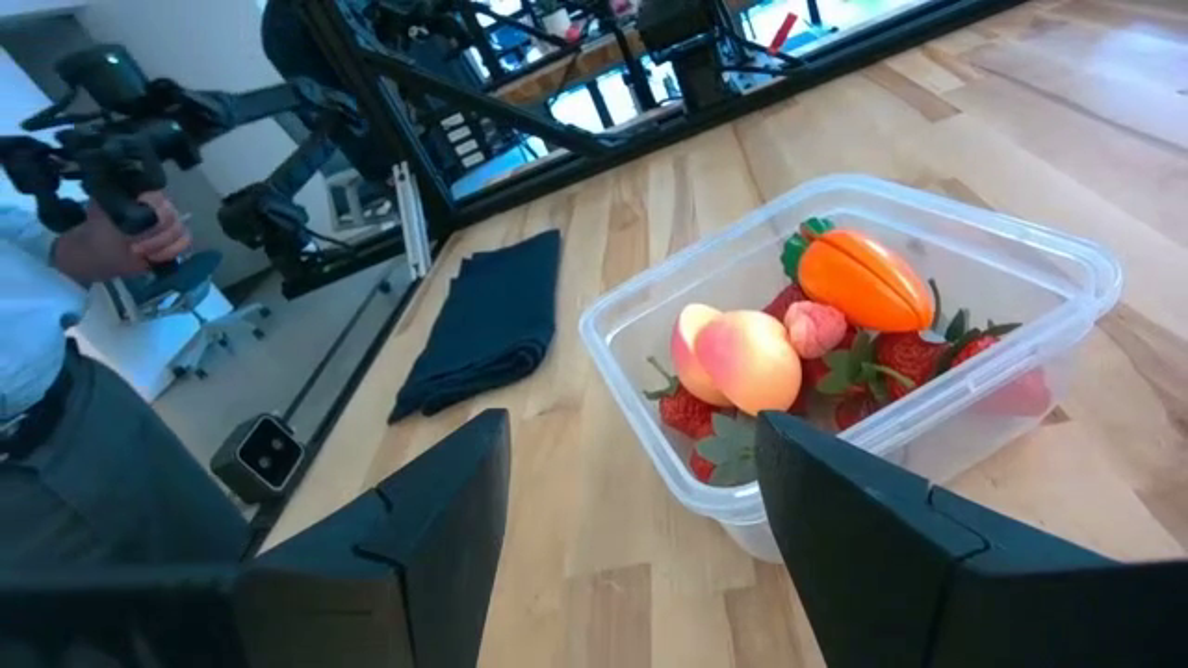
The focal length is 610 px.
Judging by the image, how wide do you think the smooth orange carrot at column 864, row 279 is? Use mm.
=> 30
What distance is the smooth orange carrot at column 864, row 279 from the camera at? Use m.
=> 0.238
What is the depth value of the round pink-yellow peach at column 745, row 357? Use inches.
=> 9.5
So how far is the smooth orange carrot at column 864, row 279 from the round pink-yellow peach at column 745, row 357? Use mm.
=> 56
